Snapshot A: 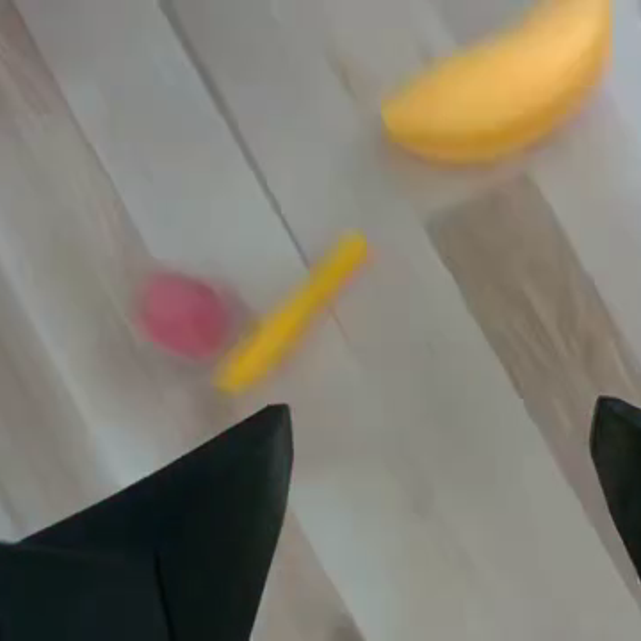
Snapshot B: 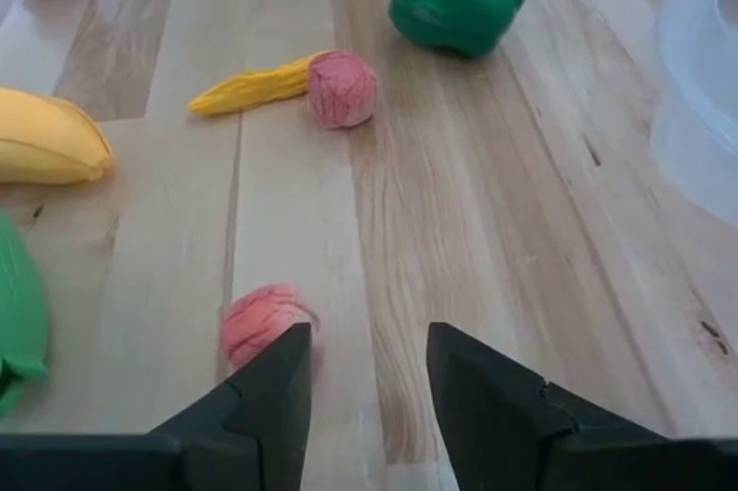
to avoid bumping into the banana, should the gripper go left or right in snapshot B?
right

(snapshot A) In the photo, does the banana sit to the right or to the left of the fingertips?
right

